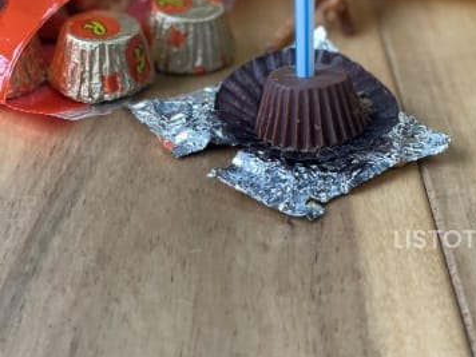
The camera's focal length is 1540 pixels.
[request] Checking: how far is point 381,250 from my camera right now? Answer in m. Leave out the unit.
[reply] 0.389
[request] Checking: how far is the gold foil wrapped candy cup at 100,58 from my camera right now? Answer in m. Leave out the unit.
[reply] 0.447
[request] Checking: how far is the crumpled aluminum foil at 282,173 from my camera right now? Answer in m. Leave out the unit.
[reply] 0.412
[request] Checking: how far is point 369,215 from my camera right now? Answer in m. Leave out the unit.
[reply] 0.401
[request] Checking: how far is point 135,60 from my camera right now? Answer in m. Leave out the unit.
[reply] 0.456
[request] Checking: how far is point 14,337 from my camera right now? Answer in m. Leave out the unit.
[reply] 0.364
